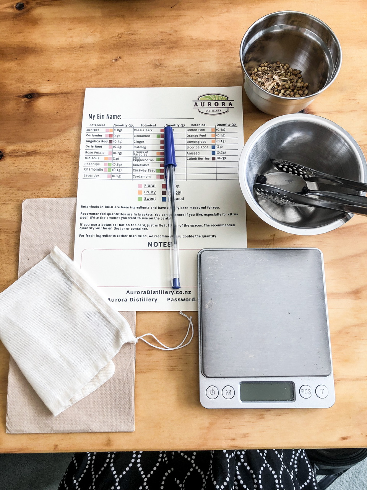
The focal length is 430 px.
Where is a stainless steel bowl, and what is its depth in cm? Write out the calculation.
Location: (293, 51)
Edge pixels: (247, 95), (326, 24)
Size in the image = √((326 - 247)² + (95 - 24)²) = 106 px
Real size ≈ 9.7 cm
Distance from the camera = focal length × real size / size in the image = 430 × 9.7 / 106 = 39.3 cm
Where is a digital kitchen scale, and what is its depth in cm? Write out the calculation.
Location: (263, 329)
Edge pixels: (252, 249), (275, 407)
Size in the image = √((275 - 252)² + (407 - 249)²) = 160 px
Real size ≈ 13.5 cm
Distance from the camera = focal length × real size / size in the image = 430 × 13.5 / 160 = 36.3 cm
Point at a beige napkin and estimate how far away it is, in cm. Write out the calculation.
Location: (110, 394)
Edge pixels: (41, 200), (82, 431)
Size in the image = √((82 - 41)² + (431 - 200)²) = 235 px
Real size ≈ 19.7 cm
Distance from the camera = focal length × real size / size in the image = 430 × 19.7 / 235 = 36.0 cm
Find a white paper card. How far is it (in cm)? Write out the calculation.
Location: (142, 190)
Edge pixels: (130, 310), (177, 89)
Size in the image = √((177 - 130)² + (310 - 89)²) = 226 px
Real size ≈ 21.2 cm
Distance from the camera = focal length × real size / size in the image = 430 × 21.2 / 226 = 40.3 cm
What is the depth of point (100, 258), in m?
0.391
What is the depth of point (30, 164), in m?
0.416
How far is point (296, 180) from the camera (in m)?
0.397
